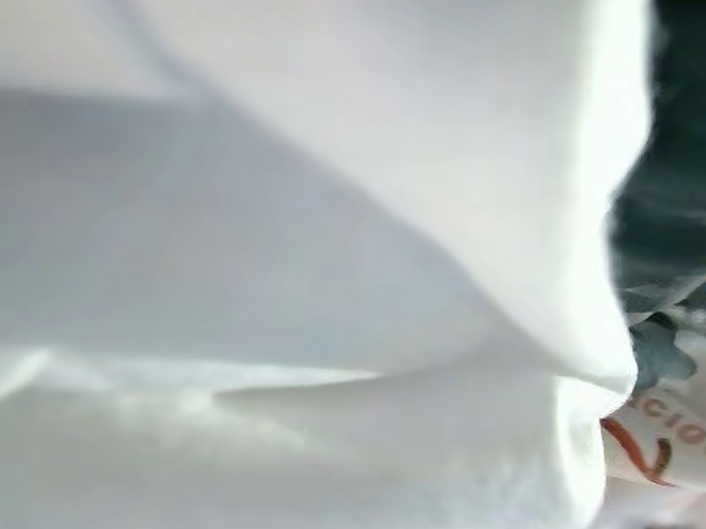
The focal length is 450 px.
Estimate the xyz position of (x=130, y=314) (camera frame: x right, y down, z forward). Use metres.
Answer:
(-0.035, 0.008, 0.076)

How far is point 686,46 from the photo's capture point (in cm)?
6.0

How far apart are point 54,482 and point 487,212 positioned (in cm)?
8.6

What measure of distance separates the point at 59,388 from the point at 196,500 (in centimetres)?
3.0

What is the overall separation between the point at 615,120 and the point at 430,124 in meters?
0.029

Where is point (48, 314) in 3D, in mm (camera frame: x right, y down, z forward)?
(-46, 8, 75)

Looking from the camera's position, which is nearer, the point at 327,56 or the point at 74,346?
the point at 327,56

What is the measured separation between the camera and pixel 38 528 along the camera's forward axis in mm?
83

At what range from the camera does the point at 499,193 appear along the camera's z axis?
0.224ft

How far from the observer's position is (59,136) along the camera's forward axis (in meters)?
0.064

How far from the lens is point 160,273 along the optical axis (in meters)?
0.074

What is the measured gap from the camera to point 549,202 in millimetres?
69

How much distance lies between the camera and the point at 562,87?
6.0 cm

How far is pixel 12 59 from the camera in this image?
0.190 ft

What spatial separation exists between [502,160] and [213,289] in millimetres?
50

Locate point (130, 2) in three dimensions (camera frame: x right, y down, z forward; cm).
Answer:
(-2.5, -2.9, 5.5)

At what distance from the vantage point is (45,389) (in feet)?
0.261

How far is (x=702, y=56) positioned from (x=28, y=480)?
126 mm

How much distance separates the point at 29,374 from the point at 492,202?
0.079 m
